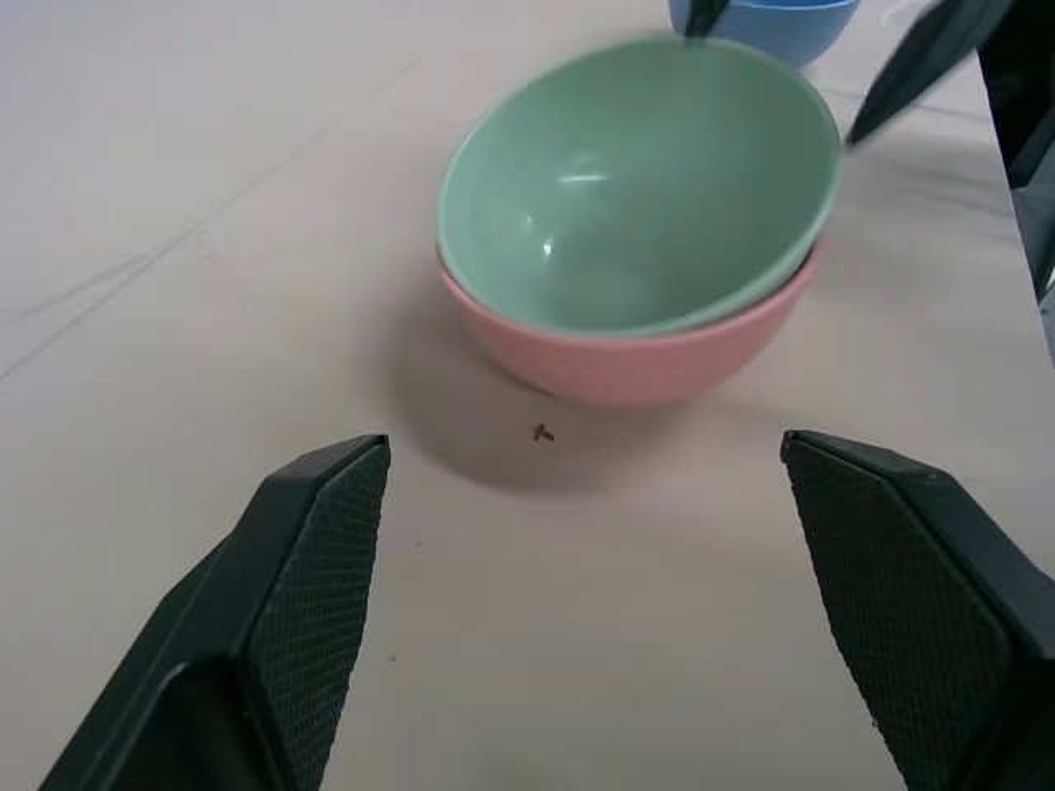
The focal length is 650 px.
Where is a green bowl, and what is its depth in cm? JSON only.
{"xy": [647, 190], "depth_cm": 26.0}
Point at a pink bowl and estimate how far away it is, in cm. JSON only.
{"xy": [635, 371], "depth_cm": 18.4}
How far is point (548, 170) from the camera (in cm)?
26.1
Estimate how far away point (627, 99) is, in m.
0.253
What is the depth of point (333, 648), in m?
0.076
